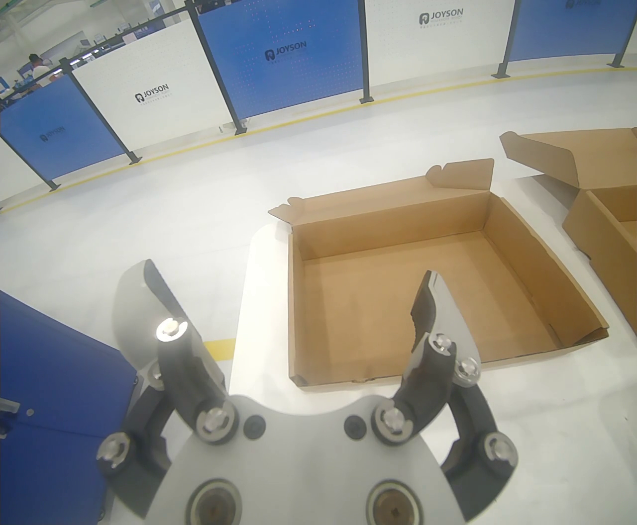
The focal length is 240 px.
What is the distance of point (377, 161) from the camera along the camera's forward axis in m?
1.870

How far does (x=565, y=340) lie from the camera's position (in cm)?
24.7

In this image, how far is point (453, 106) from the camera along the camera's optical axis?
2186mm

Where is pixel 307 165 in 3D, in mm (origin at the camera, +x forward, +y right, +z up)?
(2045, -13, 839)

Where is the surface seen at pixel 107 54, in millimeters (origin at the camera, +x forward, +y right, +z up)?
(2093, -1972, 2040)

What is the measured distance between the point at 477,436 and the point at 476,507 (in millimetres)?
18

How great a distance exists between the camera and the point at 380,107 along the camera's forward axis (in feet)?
8.175

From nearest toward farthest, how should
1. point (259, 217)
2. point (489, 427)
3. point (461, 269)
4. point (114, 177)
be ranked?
point (489, 427) < point (461, 269) < point (259, 217) < point (114, 177)

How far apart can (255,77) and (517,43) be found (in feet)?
8.965

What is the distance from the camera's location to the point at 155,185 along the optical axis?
2419 mm

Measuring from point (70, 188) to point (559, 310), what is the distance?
14.847 feet

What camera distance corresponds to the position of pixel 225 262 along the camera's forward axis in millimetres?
1541

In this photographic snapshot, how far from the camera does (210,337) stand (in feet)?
4.069

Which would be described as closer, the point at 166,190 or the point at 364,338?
the point at 364,338

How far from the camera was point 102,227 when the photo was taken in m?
2.137

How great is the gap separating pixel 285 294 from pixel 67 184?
14.632ft

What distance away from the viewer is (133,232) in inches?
77.61

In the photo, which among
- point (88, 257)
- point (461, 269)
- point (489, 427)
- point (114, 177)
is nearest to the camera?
point (489, 427)

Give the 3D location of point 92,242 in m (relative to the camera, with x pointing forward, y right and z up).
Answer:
(2.017, -1.919, 0.178)

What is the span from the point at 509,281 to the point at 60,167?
4.681 meters

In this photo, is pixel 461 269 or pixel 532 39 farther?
pixel 532 39

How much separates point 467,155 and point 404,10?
5.284 ft

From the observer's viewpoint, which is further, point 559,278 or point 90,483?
point 90,483
